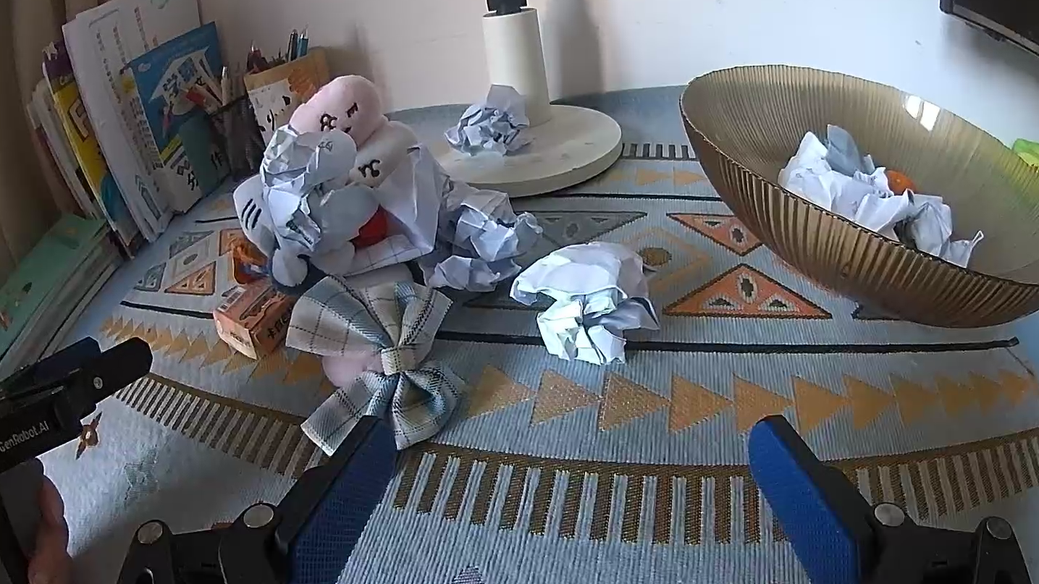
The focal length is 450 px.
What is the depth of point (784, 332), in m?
0.198
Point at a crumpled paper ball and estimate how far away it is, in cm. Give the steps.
Location: (586, 299)
Endpoints: (557, 250), (624, 349)
Apparent size = √((624 − 557)² + (349 − 250)²) = 120 px
Real size ≈ 5.0 cm
Depth = focal length × real size / apparent size = 450 × 5.0 / 120 = 18.8 cm
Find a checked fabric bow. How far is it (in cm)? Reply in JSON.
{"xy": [380, 354], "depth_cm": 16.9}
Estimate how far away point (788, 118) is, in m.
0.296
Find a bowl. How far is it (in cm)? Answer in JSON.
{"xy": [876, 260], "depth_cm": 13.6}
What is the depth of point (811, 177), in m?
0.197
